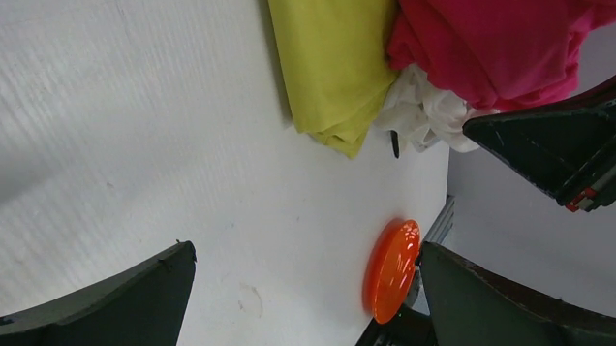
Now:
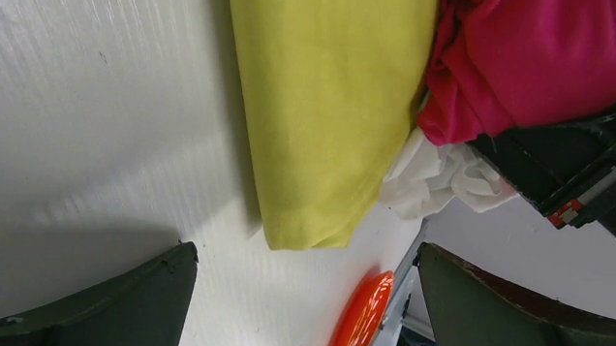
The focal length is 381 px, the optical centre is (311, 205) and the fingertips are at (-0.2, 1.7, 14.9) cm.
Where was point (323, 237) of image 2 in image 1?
[333, 122]
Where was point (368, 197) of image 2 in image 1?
[367, 106]
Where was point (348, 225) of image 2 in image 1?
[352, 120]
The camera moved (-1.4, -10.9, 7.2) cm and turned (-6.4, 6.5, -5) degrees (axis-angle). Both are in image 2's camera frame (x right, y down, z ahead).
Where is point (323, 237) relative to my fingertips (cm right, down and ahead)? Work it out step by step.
Match in image 1: (333, 122)
Lens distortion: small
Without the rotation = (333, 122) rotated by (6.4, -6.5, 5) degrees = (299, 77)
Disparity in y = 77 - 237 = -160 px
Pixels from centre = 77 - 205 = -128 px
Depth = (focal length * move down - pixels from centre * move ahead) / disparity = (381 * (-10.9) - (-128) * 7.2) / (-160) = (-4152.9 - (-921.6)) / (-160) = -3231.3 / (-160) = 20.2 cm
Right of the camera = (x - centre x) * depth / focal length = (323 - 311) * 20.2 / 381 = 0.6 cm
Down from the camera = (y - centre y) * depth / focal length = (237 - 205) * 20.2 / 381 = 1.7 cm
Offset = (right, down, depth) - fingertips = (0.6, 1.7, 20.2) - (-0.2, 1.7, 14.9) = (0.8, 0.0, 5.3) cm
Between the fingers? no
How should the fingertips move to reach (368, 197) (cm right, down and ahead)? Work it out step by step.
Match in image 1: (367, 106)
Lens distortion: small
Without the rotation = (367, 106) rotated by (6.4, -6.5, 5) degrees = (335, 64)
Disparity in y = 64 - 197 = -133 px
Pixels from centre = 64 - 205 = -141 px
Depth = (focal length * move down - pixels from centre * move ahead) / disparity = (381 * (-10.9) - (-141) * 7.2) / (-133) = (-4152.9 - (-1015.2)) / (-133) = -3137.7 / (-133) = 23.6 cm
Right of the camera = (x - centre x) * depth / focal length = (368 - 311) * 23.6 / 381 = 3.5 cm
Down from the camera = (y - centre y) * depth / focal length = (197 - 205) * 23.6 / 381 = -0.5 cm
Offset = (right, down, depth) - fingertips = (3.5, -0.5, 23.6) - (-0.2, 1.7, 14.9) = (3.7, -2.2, 8.7) cm
Between the fingers? no
